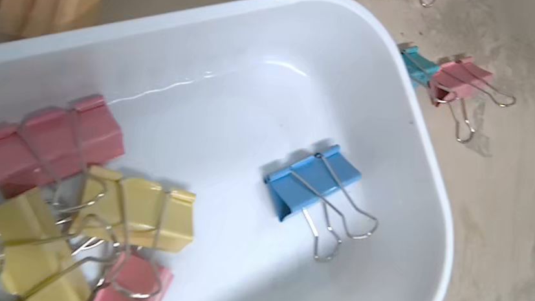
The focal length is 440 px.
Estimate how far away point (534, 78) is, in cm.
39.1
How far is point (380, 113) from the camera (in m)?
0.24
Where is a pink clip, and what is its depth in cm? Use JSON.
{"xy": [43, 149], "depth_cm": 18.4}
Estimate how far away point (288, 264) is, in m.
0.24
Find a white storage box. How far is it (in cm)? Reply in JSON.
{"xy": [233, 85], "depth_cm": 24.3}
